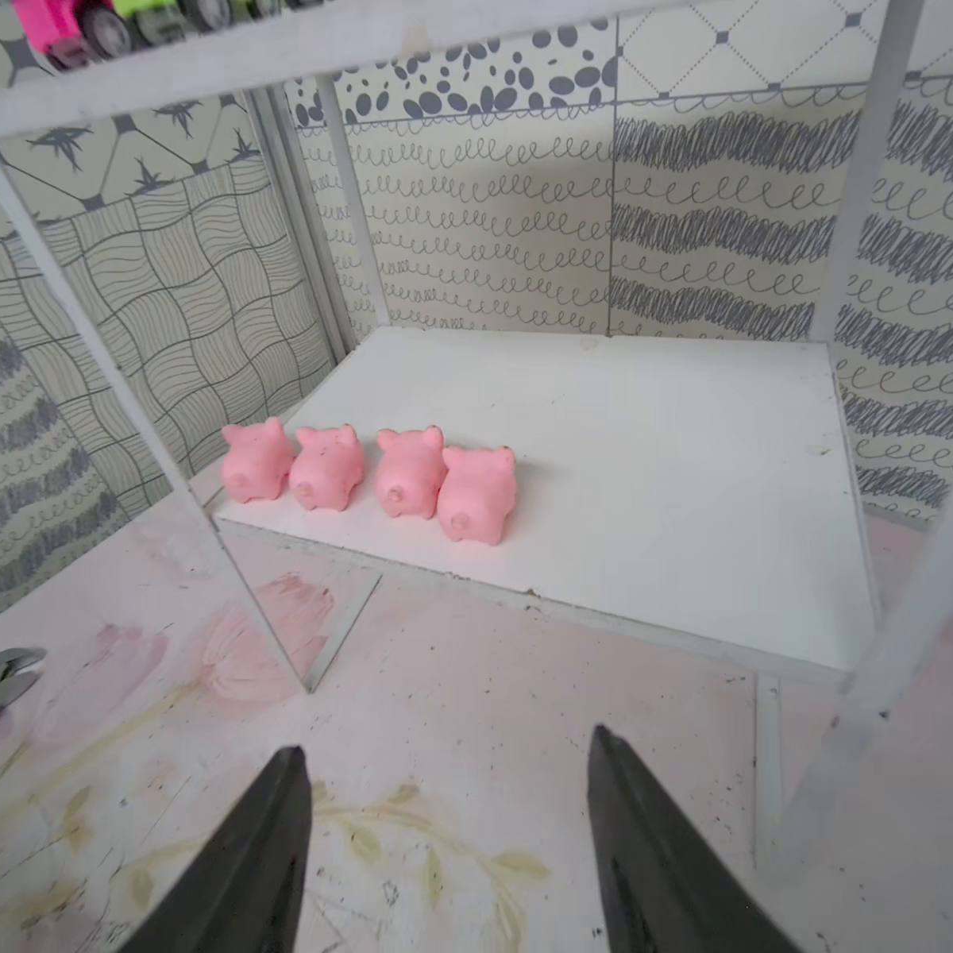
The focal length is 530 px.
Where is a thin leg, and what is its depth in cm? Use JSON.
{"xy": [767, 792], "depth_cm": 28.4}
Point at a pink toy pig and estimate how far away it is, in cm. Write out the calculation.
Pixel: (476, 501)
Opposite edges: (477, 449), (477, 539)
Span in the image = 539 - 449 = 90 px
Physical span ≈ 3.6 cm
Depth = focal length · physical span / span in the image = 530 · 3.6 / 90 = 21.2 cm
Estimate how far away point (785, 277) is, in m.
0.385
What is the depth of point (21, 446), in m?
0.505
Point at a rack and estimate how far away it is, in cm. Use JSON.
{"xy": [741, 580], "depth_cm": 19.2}
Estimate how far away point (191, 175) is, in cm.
56.4
